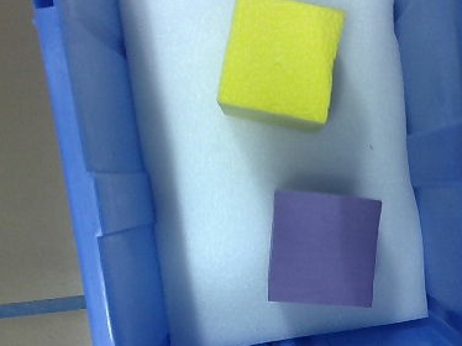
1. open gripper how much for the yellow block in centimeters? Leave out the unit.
5.7
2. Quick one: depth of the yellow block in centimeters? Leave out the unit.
30.6
